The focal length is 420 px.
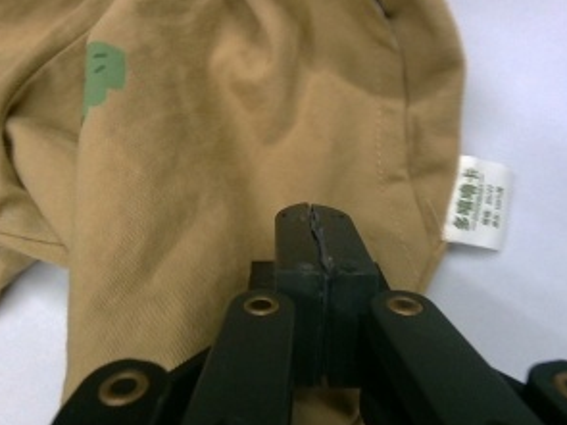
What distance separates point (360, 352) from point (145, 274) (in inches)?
1.92

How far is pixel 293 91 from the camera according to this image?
0.410 ft

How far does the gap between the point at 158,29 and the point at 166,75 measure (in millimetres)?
18

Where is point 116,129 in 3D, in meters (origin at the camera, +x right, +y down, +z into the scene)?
(-0.041, -0.020, 0.101)

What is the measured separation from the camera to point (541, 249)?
4.76 inches

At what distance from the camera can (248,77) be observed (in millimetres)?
127

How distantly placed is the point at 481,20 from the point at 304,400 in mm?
135

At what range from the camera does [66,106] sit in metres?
0.135

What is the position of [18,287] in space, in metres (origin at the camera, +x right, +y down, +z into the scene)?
(-0.077, 0.022, 0.119)

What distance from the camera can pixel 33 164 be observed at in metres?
0.119

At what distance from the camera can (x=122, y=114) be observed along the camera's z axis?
103 millimetres

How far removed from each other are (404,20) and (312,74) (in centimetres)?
3.0

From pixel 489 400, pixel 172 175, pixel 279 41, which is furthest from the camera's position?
pixel 279 41

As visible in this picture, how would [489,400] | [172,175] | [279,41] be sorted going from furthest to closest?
[279,41]
[172,175]
[489,400]

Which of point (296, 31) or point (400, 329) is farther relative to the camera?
point (296, 31)

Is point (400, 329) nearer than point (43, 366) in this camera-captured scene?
Yes

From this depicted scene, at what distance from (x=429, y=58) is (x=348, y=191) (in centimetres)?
4.3

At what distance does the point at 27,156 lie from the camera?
0.120 m

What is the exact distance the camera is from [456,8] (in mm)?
147

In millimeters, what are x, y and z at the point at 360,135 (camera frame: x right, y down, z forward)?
(21, -21, 116)

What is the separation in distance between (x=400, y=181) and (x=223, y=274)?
5.2 centimetres

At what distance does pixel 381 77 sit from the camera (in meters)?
0.120

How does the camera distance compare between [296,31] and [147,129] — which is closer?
[147,129]
